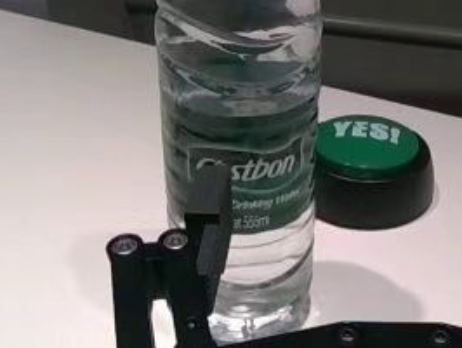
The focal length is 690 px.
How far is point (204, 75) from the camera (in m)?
0.24
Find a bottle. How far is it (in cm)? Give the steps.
Position in the image: (240, 18)
Edge pixels: (160, 61), (318, 61)
Apparent span = 318 - 160 = 158 px
Physical span ≈ 5.9 cm
Distance from the camera = focal length * physical span / apparent span = 690 * 5.9 / 158 = 25.8 cm
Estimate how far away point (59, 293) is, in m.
0.34
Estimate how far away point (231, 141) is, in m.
0.26
